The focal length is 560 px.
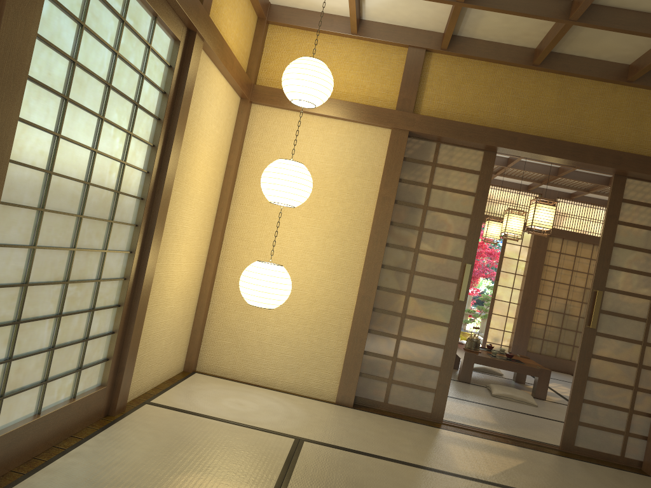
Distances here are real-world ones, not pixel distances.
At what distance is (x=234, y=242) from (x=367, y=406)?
5.61 feet

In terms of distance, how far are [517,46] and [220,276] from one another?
297 cm

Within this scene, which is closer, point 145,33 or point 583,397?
point 145,33

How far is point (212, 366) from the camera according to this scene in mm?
4569

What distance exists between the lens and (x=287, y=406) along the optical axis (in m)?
4.06

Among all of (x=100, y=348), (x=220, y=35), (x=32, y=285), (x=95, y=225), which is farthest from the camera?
(x=220, y=35)

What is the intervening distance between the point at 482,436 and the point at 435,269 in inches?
52.9

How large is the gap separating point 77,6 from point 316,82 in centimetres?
181

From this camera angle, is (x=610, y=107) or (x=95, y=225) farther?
(x=610, y=107)

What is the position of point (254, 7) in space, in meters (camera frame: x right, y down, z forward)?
(-0.55, -1.83, 4.37)

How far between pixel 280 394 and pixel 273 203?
58.9 inches

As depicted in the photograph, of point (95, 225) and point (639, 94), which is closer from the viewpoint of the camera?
point (95, 225)

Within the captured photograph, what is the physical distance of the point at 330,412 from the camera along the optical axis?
162 inches

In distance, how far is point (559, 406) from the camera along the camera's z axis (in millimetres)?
6252

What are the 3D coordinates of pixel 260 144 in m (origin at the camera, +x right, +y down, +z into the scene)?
(-0.53, -0.81, 4.61)

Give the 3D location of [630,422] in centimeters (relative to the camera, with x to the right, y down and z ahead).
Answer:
(239, 140, 442)

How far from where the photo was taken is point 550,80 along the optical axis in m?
4.44

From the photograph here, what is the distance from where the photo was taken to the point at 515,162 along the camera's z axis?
7.75 m

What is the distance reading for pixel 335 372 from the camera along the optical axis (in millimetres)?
4490

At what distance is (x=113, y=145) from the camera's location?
2.68 meters

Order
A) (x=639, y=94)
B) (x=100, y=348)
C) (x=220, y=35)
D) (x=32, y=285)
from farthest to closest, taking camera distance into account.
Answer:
1. (x=639, y=94)
2. (x=220, y=35)
3. (x=100, y=348)
4. (x=32, y=285)

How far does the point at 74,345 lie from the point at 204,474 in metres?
0.87

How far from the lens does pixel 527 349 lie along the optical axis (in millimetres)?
9572
